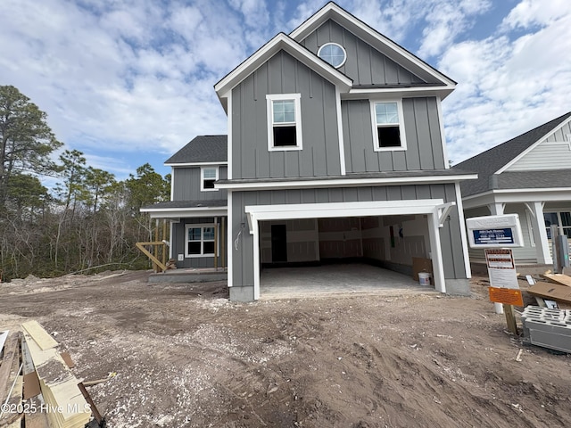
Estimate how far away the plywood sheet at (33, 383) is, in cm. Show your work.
Edge pixels: (32, 371), (32, 398)
Actual size ~ 26.7 cm
Apparent size = 398 - 371 = 27 px
Focal length ~ 240 px
Depth = focal length * actual size / apparent size = 240 * 26.7 / 27 = 237.3 cm
